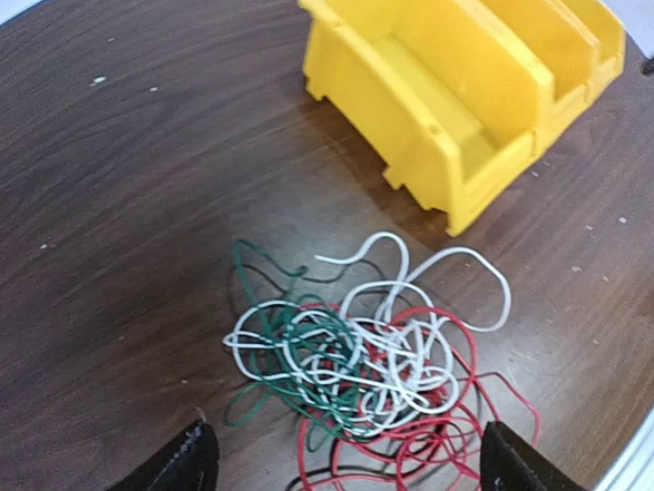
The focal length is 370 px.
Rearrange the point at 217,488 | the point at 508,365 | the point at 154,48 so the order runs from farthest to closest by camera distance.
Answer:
1. the point at 154,48
2. the point at 508,365
3. the point at 217,488

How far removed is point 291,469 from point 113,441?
0.117 m

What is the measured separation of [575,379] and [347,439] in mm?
197

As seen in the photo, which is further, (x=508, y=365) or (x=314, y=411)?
(x=508, y=365)

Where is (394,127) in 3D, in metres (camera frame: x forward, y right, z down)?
(0.226, 0.042, -0.075)

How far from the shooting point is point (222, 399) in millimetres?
211

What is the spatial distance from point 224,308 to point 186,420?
7.5 cm

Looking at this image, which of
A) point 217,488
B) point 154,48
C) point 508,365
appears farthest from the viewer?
point 154,48

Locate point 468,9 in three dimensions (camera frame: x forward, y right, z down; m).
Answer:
(0.226, 0.102, -0.176)

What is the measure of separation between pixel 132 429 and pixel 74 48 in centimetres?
31.9

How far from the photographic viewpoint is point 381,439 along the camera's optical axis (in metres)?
0.211

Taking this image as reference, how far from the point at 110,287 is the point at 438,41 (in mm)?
307

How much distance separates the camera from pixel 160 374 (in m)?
0.209

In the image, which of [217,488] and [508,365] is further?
[508,365]

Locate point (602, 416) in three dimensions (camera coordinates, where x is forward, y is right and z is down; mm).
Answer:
(242, 239, 151)

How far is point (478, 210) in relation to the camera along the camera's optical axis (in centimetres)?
23.3

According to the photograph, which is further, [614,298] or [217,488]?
[614,298]

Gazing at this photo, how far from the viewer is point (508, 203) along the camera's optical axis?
0.910ft

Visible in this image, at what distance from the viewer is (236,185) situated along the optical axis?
0.811 feet

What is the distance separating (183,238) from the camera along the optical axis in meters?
0.233

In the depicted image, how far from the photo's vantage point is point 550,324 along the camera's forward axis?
0.256m

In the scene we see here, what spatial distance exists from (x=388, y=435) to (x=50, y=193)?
0.289 m

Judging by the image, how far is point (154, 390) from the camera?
20.6cm
